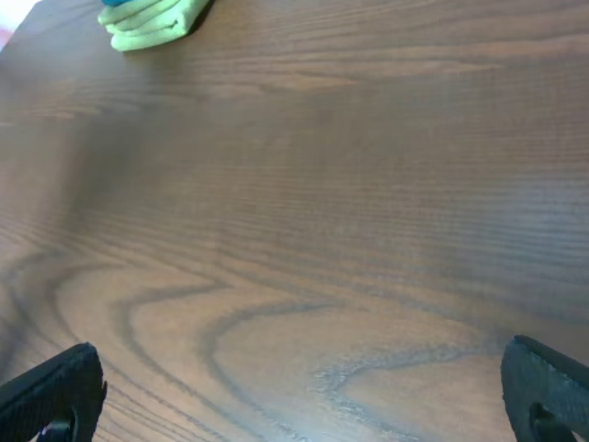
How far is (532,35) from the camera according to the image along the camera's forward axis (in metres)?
0.27

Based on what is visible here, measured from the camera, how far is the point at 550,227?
21.5cm

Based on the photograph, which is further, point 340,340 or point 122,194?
point 122,194

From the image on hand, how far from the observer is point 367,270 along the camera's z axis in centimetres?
25.2

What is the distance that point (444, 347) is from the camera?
0.700 ft

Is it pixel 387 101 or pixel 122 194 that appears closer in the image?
pixel 387 101

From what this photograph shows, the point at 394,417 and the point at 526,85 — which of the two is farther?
the point at 526,85

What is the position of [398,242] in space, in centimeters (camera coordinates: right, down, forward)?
(6.3, 1.3, 25.1)

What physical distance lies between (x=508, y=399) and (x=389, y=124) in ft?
0.76

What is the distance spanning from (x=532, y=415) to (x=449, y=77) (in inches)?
10.12

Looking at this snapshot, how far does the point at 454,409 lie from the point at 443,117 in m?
0.18

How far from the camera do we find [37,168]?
0.52 meters

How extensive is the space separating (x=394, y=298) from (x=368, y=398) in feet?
0.18

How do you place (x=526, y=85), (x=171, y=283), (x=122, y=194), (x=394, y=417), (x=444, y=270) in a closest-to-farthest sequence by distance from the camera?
(x=394, y=417), (x=444, y=270), (x=526, y=85), (x=171, y=283), (x=122, y=194)

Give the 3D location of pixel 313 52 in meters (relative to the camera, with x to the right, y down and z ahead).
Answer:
(0.017, -0.150, 0.369)

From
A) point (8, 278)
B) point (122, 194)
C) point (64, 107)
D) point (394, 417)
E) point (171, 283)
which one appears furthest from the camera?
point (64, 107)

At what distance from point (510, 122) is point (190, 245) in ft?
0.80

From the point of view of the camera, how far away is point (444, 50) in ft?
0.99

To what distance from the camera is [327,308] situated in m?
0.25

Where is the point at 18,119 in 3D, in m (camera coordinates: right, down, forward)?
(-0.426, -0.157, 0.630)

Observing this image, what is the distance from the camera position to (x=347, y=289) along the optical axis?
25.2 centimetres

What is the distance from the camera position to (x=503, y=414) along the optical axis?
189mm
